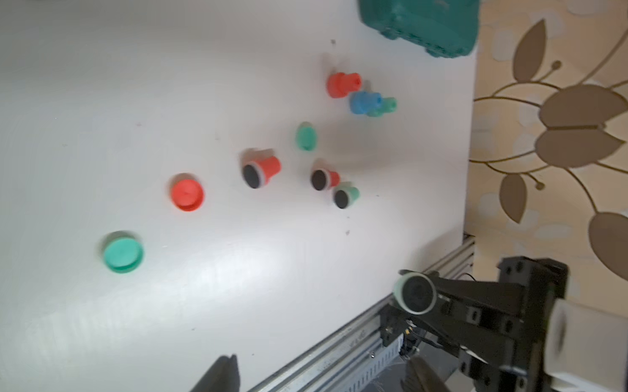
* **the spot at 310,114 z distance from camera:** 13.1 inches.
* **the spot at 136,16 camera depth:** 8.6 inches.
* **the spot at 513,231 depth value:** 26.1 inches.
